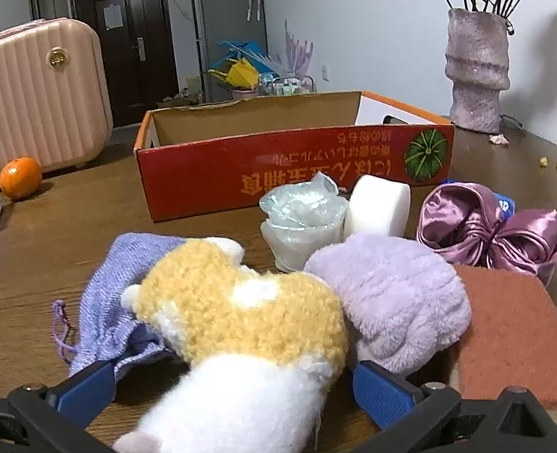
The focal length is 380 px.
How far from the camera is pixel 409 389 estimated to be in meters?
0.101

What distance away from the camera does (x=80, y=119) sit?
48.0 centimetres

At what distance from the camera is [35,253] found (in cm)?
30.1

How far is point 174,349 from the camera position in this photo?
6.29 inches

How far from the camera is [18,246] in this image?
0.315 m

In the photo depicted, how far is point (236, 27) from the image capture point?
2.773 m

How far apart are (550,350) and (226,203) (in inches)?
11.21

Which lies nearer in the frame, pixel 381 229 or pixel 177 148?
pixel 381 229

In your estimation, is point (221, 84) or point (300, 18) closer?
point (300, 18)

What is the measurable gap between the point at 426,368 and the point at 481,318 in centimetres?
3.8

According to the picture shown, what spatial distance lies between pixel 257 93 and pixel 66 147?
2185 mm

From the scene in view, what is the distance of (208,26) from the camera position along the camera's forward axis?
8.869 feet

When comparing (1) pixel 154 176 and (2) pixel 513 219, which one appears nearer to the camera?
(2) pixel 513 219

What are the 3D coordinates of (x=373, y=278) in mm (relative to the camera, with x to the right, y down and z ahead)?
(41, 21, 156)

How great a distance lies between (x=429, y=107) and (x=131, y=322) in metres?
1.236

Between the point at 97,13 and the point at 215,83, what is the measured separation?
237.6 centimetres

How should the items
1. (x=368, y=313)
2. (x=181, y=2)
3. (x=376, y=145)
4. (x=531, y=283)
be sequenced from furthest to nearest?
(x=181, y=2) → (x=376, y=145) → (x=531, y=283) → (x=368, y=313)

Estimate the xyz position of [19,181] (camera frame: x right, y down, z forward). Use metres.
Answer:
(-0.340, -0.071, 0.416)

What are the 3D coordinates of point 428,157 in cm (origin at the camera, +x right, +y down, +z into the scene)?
(16.1, -7.6, 38.0)

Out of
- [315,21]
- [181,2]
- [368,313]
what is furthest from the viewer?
[181,2]

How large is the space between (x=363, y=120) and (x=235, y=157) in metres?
0.307

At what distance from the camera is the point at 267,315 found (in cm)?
14.1

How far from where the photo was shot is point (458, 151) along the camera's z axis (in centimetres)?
52.3
